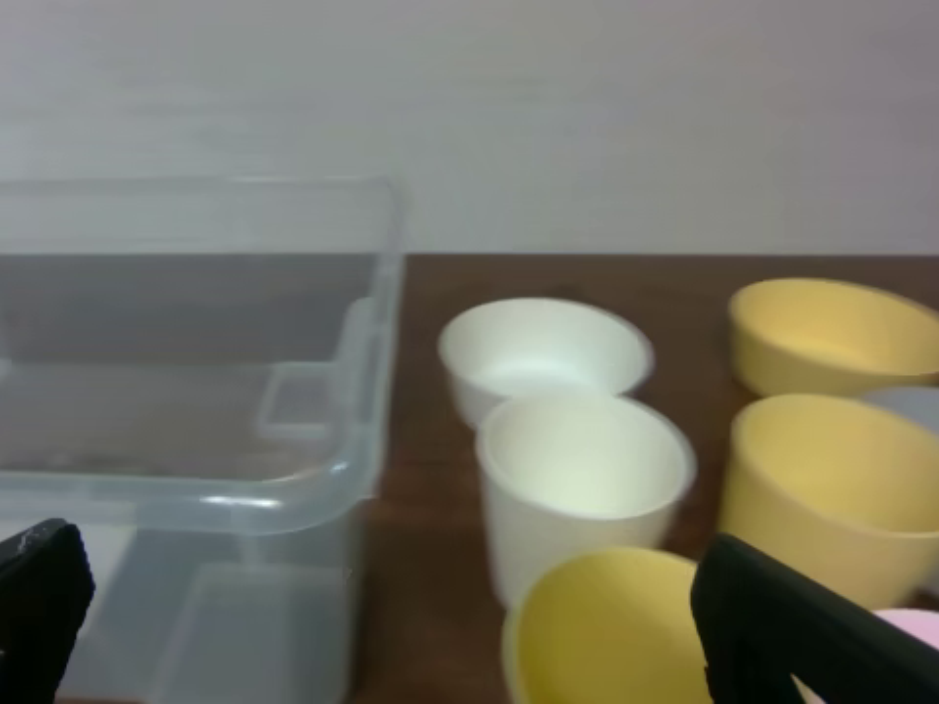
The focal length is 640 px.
Scanning the image column by column from right to left, which do you reach first, the yellow cup at (853, 489) or the white cup at (585, 456)?
A: the yellow cup
B: the white cup
=> A
If the yellow cup at (853, 489) were slid straight toward the white cup at (585, 456), would it move left or right across the image?
A: left
B: right
=> A
